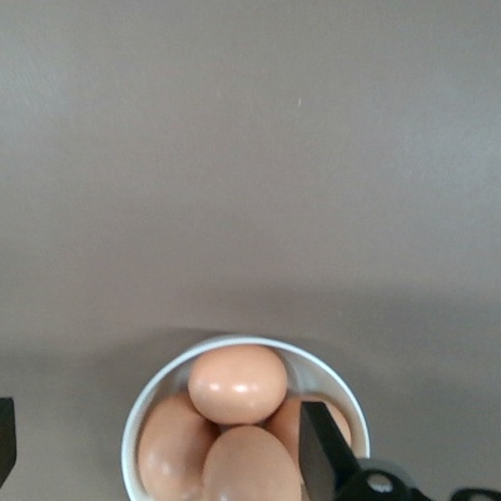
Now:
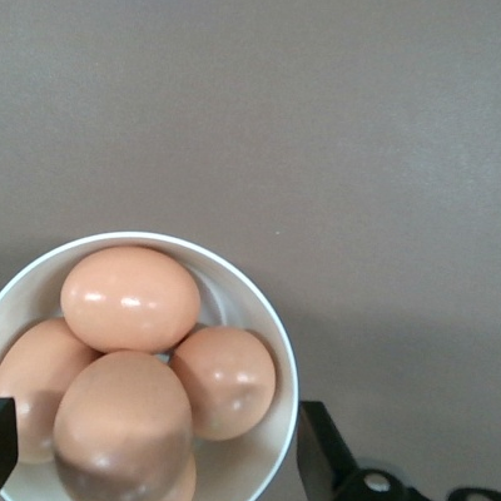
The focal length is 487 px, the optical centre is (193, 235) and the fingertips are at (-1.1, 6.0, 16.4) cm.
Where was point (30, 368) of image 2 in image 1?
[169, 441]
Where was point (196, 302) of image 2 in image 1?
[285, 379]
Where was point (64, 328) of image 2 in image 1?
[189, 407]
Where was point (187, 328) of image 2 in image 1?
[280, 401]
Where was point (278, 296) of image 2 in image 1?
[343, 363]
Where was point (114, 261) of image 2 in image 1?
[227, 357]
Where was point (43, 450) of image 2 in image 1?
out of view
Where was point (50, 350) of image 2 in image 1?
[182, 425]
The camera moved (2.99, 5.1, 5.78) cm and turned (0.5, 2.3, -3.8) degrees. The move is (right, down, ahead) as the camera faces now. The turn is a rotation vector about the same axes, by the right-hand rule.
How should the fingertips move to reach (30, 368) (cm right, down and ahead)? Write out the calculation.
In image 1: (169, 441)
Lens distortion: small
With the camera's turn undone = (169, 441) rotated by (-0.5, -2.3, 3.8) degrees = (135, 444)
Parallax in x = 135 − 30 = 105 px
Pixels from centre = 135 − 193 = -58 px
Depth = (focal length × move right − pixels from centre × move ahead) / parallax = (487 × 2.99 − (-58) × 5.78) / 105 = (1456.13 − (-335.24)) / 105 = 1791.37 / 105 = 17.1 cm
Right of the camera = (x − centre x) × depth / focal length = (30 − 193) × 17.1 / 487 = -5.7 cm
Down from the camera = (y − centre y) × depth / focal length = (368 − 235) × 17.1 / 487 = 4.7 cm
Offset = (right, down, depth) − fingertips = (-5.7, 4.7, 17.1) − (-1.1, 6.0, 16.4) = (-4.6, -1.3, 0.7) cm
Between the fingers? maybe
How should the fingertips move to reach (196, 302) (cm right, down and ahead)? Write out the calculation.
In image 1: (285, 379)
Lens distortion: small
With the camera's turn undone = (285, 379) rotated by (-0.5, -2.3, 3.8) degrees = (255, 388)
Parallax in y = 388 − 302 = 86 px
Pixels from centre = 388 − 235 = 153 px
Depth = (focal length × move down − pixels from centre × move ahead) / parallax = (487 × 5.1 − 153 × 5.78) / 86 = (2483.7 − 884.34) / 86 = 1599.36 / 86 = 18.6 cm
Right of the camera = (x − centre x) × depth / focal length = (196 − 193) × 18.6 / 487 = 0.1 cm
Down from the camera = (y − centre y) × depth / focal length = (302 − 235) × 18.6 / 487 = 2.6 cm
Offset = (right, down, depth) − fingertips = (0.1, 2.6, 18.6) − (-1.1, 6.0, 16.4) = (1.2, -3.4, 2.2) cm
Between the fingers? no
